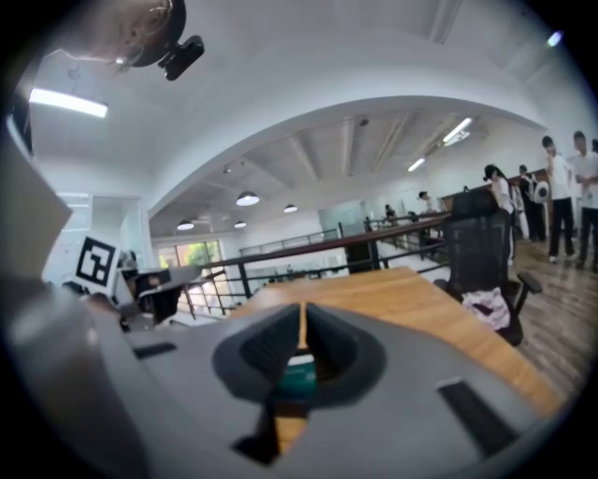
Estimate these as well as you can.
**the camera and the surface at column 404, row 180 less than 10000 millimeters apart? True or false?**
true

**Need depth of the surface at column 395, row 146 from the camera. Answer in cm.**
about 365.9 centimeters

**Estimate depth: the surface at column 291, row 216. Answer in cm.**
about 671.9 centimeters

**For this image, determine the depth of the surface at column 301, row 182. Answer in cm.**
about 634.2 centimeters

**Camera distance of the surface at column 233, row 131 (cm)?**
about 121.0 centimeters

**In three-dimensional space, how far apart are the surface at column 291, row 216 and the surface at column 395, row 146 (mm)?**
about 5107 millimeters

